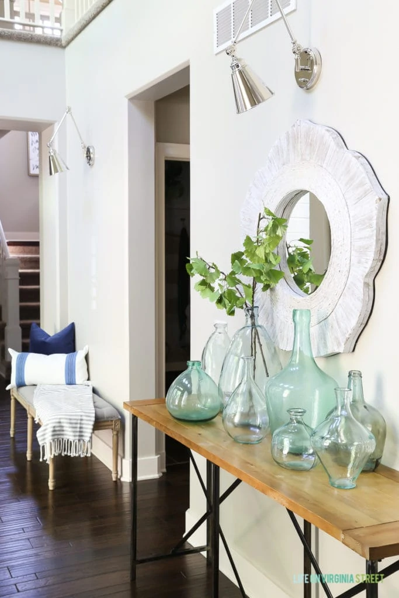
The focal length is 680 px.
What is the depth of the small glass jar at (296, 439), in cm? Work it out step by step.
Endpoints: (293, 408), (293, 470)
Actual size ≈ 17.6 cm
Size in the image = 470 - 408 = 62 px
Distance = focal length · actual size / size in the image = 680 · 17.6 / 62 = 193.0 cm
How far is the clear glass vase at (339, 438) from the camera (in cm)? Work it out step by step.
Endpoints: (337, 388), (352, 488)
Actual size ≈ 26.7 cm
Size in the image = √((352 - 337)² + (488 - 388)²) = 101 px
Distance = focal length · actual size / size in the image = 680 · 26.7 / 101 = 179.8 cm
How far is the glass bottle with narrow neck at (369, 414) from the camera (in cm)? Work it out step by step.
Endpoints: (355, 370), (375, 469)
Actual size ≈ 28.8 cm
Size in the image = √((375 - 355)² + (469 - 370)²) = 101 px
Distance = focal length · actual size / size in the image = 680 · 28.8 / 101 = 193.9 cm
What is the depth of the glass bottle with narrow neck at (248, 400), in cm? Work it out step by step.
Endpoints: (242, 356), (259, 442)
Actual size ≈ 28.3 cm
Size in the image = √((259 - 242)² + (442 - 356)²) = 88 px
Distance = focal length · actual size / size in the image = 680 · 28.3 / 88 = 218.7 cm
